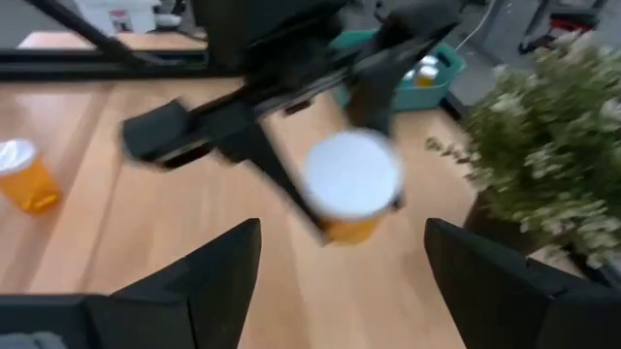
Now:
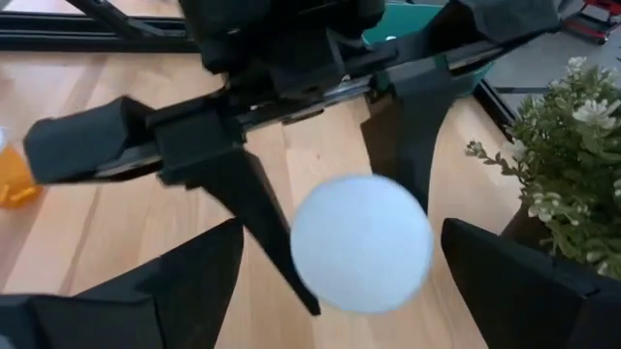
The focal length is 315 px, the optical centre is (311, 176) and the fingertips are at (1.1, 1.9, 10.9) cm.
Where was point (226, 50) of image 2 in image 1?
[246, 59]
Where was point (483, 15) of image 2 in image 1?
[411, 21]
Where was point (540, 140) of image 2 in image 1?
[481, 131]
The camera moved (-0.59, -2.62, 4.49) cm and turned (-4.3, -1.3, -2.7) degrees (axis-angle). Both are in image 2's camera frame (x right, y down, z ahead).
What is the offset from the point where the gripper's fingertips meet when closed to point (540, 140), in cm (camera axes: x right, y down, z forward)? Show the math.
Same point in image 1: (481, 131)
Lens distortion: small
With the camera's turn undone = (481, 131) rotated by (4.3, 1.3, 2.7) degrees = (495, 114)
Parallax in x = 495 - 540 = -45 px
Pixels from centre = 495 - 311 = 184 px
Depth = (focal length · move right - pixels from centre · move ahead) / parallax = (315 · (-0.59) - 184 · 4.49) / (-45) = (-185.85 - 826.16) / (-45) = -1012.01 / (-45) = 22.5 cm
Right of the camera ≈ 16.6 cm
Down from the camera ≈ -2.6 cm
Offset = (right, down, depth) - fingertips = (16.6, -2.6, 22.5) - (1.1, 1.9, 10.9) = (15.5, -4.5, 11.6) cm
Is that point where the fingertips would close? no
